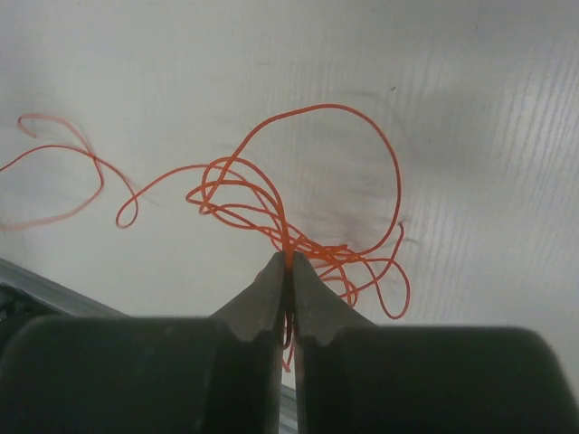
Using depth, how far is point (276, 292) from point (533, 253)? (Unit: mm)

184 mm

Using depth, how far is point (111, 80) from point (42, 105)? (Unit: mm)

101 mm

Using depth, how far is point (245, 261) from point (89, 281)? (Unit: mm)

227 mm

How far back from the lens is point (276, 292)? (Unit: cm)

9.8 cm

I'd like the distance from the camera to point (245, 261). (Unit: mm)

295 mm

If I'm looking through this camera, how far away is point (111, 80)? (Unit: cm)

28.9 cm

